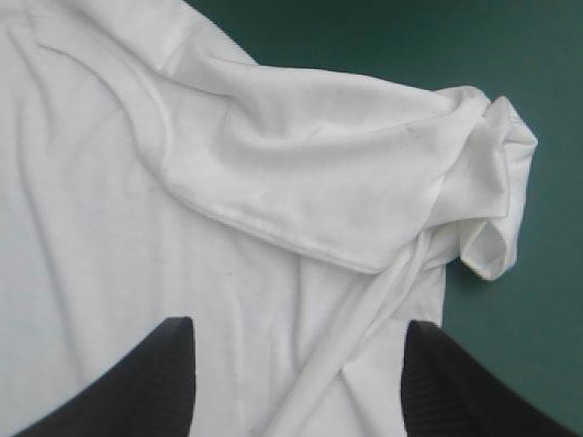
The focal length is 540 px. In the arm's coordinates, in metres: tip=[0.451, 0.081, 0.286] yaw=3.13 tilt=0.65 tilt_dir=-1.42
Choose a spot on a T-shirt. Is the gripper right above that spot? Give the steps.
T-shirt: pixel (142, 175)
Going straight down, the gripper lands at: (335, 365)
Error right in the image ≈ -0.130 m
Error up in the image ≈ 0.123 m
Image right, in the arm's axes = (cos(yaw), sin(yaw)) = (cos(3.13), sin(3.13)) = (-1.000, 0.012)
Image up, in the arm's axes = (-sin(yaw), cos(yaw)) = (-0.012, -1.000)
Move = error right · image right + error up · image up = -0.130 · (-1.000, 0.012) + 0.123 · (-0.012, -1.000) = (0.129, -0.125) m
New position = tip + move = (0.451, 0.081) + (0.129, -0.125) = (0.580, -0.044) m
Length of the move = √(0.129² + (-0.125)²) = 0.180 m
Lined up (within 0.02 m)? 0.180 ≥ 0.02, so no
